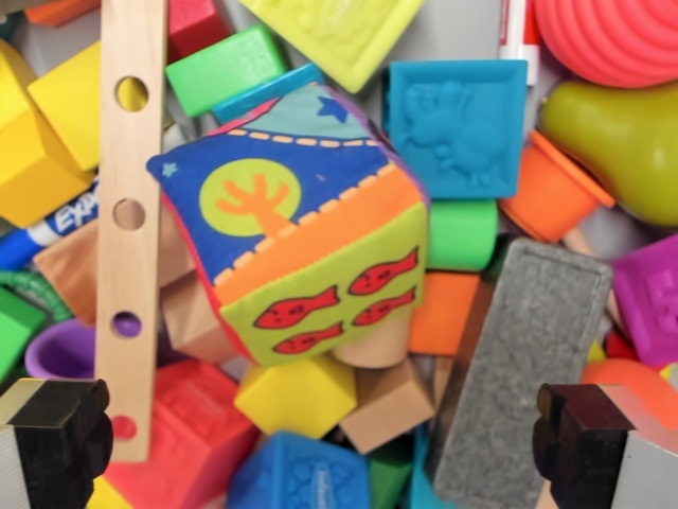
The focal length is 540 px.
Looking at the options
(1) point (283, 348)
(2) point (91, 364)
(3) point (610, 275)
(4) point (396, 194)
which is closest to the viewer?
(4) point (396, 194)

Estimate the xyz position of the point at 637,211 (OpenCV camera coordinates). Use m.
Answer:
(0.133, -0.020, 0.247)

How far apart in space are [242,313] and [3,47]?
0.188 meters

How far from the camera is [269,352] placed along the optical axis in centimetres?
21.3

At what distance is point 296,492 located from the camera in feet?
0.817

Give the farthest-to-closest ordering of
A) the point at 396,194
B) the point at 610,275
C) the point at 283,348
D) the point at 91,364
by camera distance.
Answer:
the point at 91,364, the point at 610,275, the point at 283,348, the point at 396,194

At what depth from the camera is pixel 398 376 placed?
0.276 m

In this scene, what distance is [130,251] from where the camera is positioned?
23.8 centimetres

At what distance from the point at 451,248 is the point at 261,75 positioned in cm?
11.5

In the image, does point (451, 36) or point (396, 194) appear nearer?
point (396, 194)

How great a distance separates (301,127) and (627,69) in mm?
132

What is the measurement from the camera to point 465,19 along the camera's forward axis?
26.0 centimetres

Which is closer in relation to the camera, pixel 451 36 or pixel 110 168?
pixel 110 168

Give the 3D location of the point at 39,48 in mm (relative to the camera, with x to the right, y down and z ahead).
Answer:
(-149, -101, 263)

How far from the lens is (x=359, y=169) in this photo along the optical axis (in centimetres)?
18.8

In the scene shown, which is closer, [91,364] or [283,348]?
[283,348]

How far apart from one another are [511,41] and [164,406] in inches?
9.21

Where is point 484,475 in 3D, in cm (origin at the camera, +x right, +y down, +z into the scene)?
(6.5, 10.3, 25.4)

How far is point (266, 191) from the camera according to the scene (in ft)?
0.598

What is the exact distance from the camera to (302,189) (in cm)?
18.3

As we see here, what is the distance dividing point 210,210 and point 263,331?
0.153 ft

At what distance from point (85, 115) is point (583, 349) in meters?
0.254

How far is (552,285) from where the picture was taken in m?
0.248
